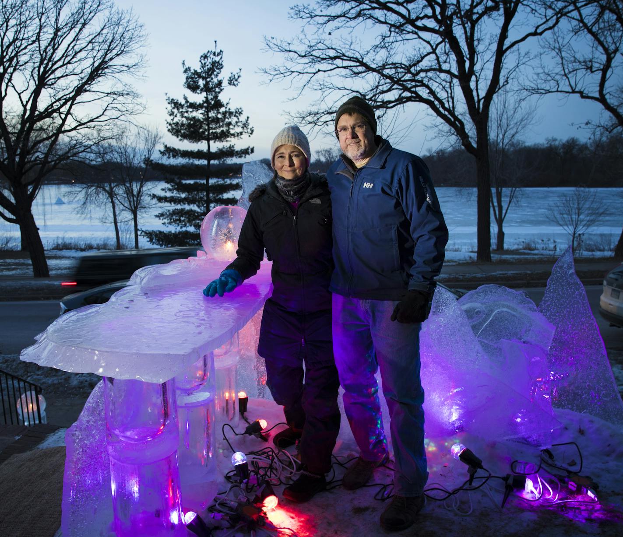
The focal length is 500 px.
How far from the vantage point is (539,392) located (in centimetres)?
334

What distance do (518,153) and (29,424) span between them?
26030 mm

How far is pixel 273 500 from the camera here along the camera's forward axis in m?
2.64

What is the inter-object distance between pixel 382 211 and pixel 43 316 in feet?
33.2

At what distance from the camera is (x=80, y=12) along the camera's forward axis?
14843mm

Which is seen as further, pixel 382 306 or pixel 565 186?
pixel 565 186

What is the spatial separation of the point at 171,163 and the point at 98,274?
17356 millimetres

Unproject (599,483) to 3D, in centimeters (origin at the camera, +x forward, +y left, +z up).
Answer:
(289, -167, -124)

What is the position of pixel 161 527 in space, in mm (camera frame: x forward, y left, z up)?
(2339, 701, -1213)

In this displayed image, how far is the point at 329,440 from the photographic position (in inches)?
115

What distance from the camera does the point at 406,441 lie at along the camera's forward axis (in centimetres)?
263

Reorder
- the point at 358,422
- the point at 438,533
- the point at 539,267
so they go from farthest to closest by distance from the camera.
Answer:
1. the point at 539,267
2. the point at 358,422
3. the point at 438,533

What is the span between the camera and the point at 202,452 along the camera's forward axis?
2841mm

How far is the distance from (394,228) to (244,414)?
6.68 feet

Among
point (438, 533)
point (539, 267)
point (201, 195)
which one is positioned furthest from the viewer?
point (201, 195)

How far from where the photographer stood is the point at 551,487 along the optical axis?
2.81 metres

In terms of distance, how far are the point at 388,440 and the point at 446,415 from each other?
16.6 inches

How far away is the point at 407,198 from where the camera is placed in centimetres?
257

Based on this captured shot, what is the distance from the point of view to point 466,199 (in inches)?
1720

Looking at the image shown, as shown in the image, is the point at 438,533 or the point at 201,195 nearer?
the point at 438,533

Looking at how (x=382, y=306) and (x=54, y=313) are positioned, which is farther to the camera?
(x=54, y=313)

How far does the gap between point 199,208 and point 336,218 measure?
22.1 meters

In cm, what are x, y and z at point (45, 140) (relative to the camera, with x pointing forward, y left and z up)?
(1549, 824, 397)
